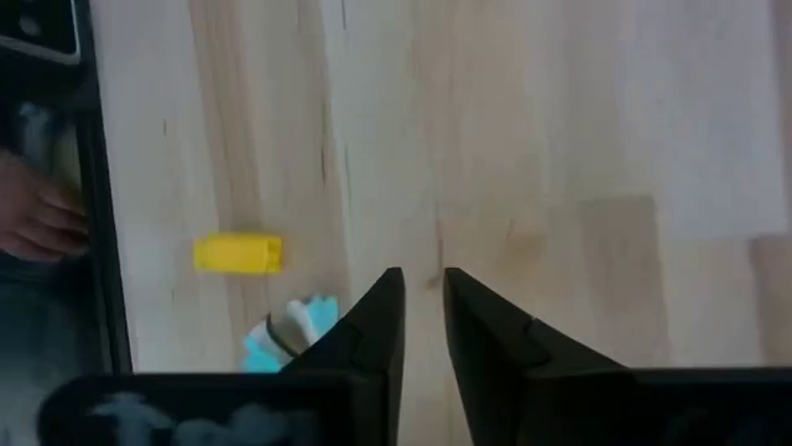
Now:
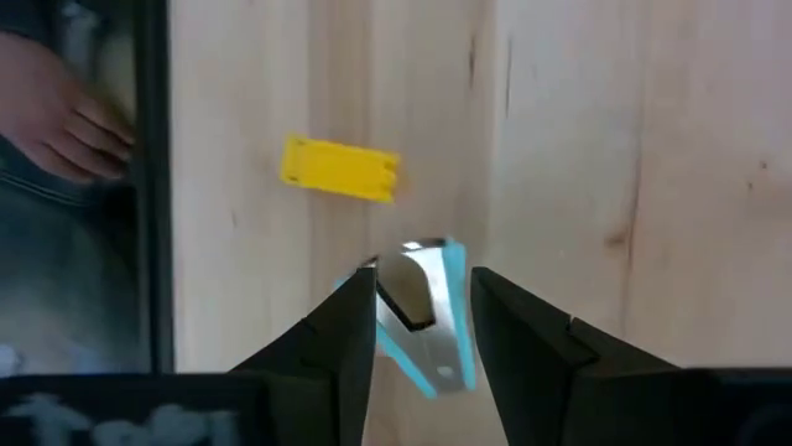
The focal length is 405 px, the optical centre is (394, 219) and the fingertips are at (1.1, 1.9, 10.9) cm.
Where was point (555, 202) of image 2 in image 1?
[389, 263]
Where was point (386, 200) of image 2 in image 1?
[275, 275]
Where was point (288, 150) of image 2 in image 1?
[198, 246]
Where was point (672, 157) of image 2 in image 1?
[458, 225]
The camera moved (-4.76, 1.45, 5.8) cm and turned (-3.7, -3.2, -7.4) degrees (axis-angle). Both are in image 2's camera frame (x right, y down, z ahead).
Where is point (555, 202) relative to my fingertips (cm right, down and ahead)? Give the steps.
In image 1: (389, 263)
Lens distortion: small
Corrected for the turn = (389, 263) rotated by (3.7, 3.2, 7.4) degrees = (408, 237)
Disparity in x = 408 - 555 = -147 px
Pixels from centre = 408 - 394 = 14 px
Depth = (focal length · move right - pixels from centre · move ahead) / disparity = (405 · (-4.76) - 14 · 5.8) / (-147) = (-1927.8 - 81.2) / (-147) = -2009 / (-147) = 13.7 cm
Right of the camera = (x - centre x) · depth / focal length = (555 - 394) · 13.7 / 405 = 5.4 cm
Down from the camera = (y - centre y) · depth / focal length = (202 - 219) · 13.7 / 405 = -0.6 cm
From the fingertips = (right, down, depth) - fingertips = (5.4, -0.6, 13.7) - (1.1, 1.9, 10.9) = (4.3, -2.5, 2.8) cm
Would closing now pinch that exact spot? no
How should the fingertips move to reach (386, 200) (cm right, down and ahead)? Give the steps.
In image 1: (275, 275)
Lens distortion: small
Corrected for the turn = (275, 275) rotated by (3.7, 3.2, 7.4) degrees = (295, 234)
Disparity in x = 295 - 386 = -91 px
Pixels from centre = 295 - 394 = -99 px
Depth = (focal length · move right - pixels from centre · move ahead) / disparity = (405 · (-4.76) - (-99) · 5.8) / (-91) = (-1927.8 - (-574.2)) / (-91) = -1353.6 / (-91) = 14.9 cm
Right of the camera = (x - centre x) · depth / focal length = (386 - 394) · 14.9 / 405 = -0.3 cm
Down from the camera = (y - centre y) · depth / focal length = (200 - 219) · 14.9 / 405 = -0.7 cm
From the fingertips = (right, down, depth) - fingertips = (-0.3, -0.7, 14.9) - (1.1, 1.9, 10.9) = (-1.4, -2.6, 4.0) cm
Would closing now pinch that exact spot? no
